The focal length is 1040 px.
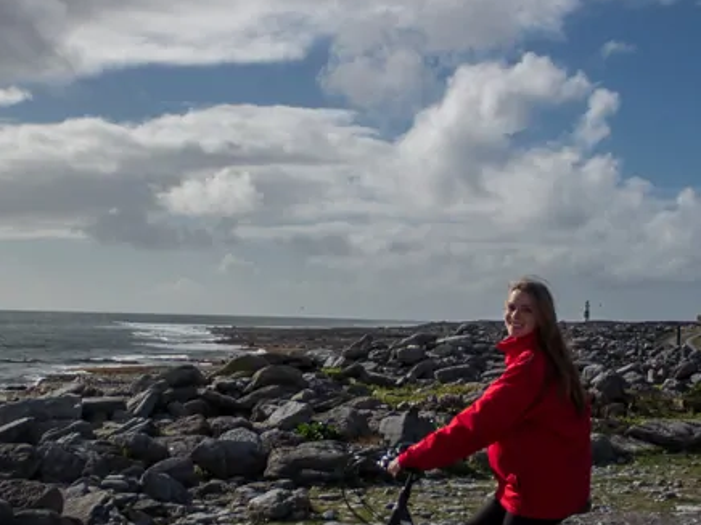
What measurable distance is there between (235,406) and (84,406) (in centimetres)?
400

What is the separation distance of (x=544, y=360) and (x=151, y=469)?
10830 mm

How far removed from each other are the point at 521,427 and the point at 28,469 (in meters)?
11.5

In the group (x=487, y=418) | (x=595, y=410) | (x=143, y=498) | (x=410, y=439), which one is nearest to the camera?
(x=487, y=418)

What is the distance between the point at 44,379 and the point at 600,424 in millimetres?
41184

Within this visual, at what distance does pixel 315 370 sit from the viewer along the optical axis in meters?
43.2

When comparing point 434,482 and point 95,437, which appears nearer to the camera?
point 434,482

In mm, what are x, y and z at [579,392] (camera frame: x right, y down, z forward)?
(1622, 931, 7345)

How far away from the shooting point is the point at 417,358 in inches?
1862

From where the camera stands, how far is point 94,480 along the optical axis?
16.0 m

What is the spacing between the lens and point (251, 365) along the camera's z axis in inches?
1427

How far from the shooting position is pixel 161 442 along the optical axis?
19.8m

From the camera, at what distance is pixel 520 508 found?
7258mm

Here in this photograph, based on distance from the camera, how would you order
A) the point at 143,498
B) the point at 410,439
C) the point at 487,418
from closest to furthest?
the point at 487,418, the point at 143,498, the point at 410,439

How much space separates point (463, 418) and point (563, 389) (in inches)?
28.5

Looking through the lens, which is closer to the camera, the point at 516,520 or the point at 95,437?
the point at 516,520

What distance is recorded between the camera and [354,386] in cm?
3454

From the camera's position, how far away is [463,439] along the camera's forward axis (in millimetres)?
7213

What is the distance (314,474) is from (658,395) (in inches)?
668

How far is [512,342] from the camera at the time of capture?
24.1ft

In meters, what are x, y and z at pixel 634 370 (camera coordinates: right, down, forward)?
(10.57, 4.06, 38.71)

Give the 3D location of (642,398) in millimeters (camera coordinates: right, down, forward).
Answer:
(8285, 3917, 29463)

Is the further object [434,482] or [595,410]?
[595,410]
